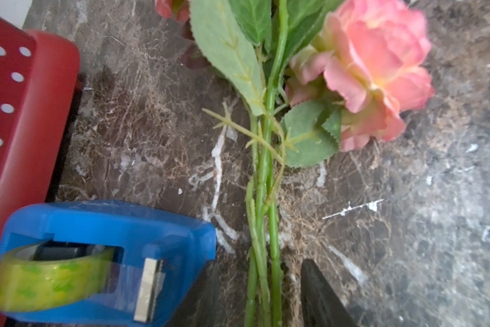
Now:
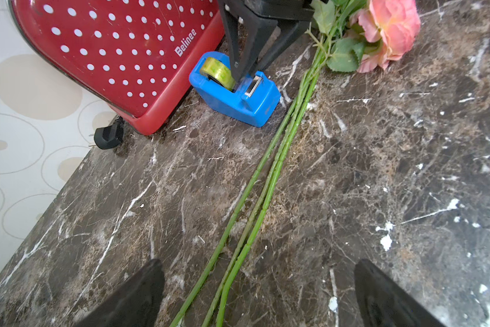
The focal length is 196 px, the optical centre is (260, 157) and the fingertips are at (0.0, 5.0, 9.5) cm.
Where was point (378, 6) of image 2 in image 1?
[367, 46]
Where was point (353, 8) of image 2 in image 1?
[296, 47]
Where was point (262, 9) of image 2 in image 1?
out of view
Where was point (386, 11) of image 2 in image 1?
[391, 58]
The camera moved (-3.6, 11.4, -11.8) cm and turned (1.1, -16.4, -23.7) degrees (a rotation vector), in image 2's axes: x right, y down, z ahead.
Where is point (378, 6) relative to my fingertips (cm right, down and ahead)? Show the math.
Same point in image 1: (367, 46)
Lens distortion: small
With the camera's turn undone = (367, 46) rotated by (-1.1, 16.4, 23.7) degrees = (503, 100)
Disparity in x = 503 − 378 = 125 px
Pixels from centre = 503 − 260 = 243 px
Depth = (focal length × move right − pixels from centre × move ahead) / disparity = (196 × (-3.6) − 243 × (-11.8)) / 125 = (-705.6 − (-2867.4)) / 125 = 2161.8 / 125 = 17.3 cm
Right of the camera ≈ 10.5 cm
Down from the camera ≈ -12.5 cm
Offset = (right, down, depth) − fingertips = (10.5, -12.5, 17.3) − (0.0, 5.0, 9.5) = (10.5, -17.5, 7.8) cm
Would closing now pinch that exact spot? no
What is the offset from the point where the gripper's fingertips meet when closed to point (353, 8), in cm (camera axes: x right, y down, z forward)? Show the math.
Same point in image 1: (296, 47)
Lens distortion: small, but non-square pixels can throw off triangulation
Depth by eye ≈ 21.0 cm
Right of the camera ≈ 10.0 cm
Down from the camera ≈ -14.9 cm
Offset = (right, down, depth) − fingertips = (10.0, -14.9, 21.0) − (0.0, 5.0, 9.5) = (10.0, -19.9, 11.5) cm
Would closing now pinch that exact spot? no
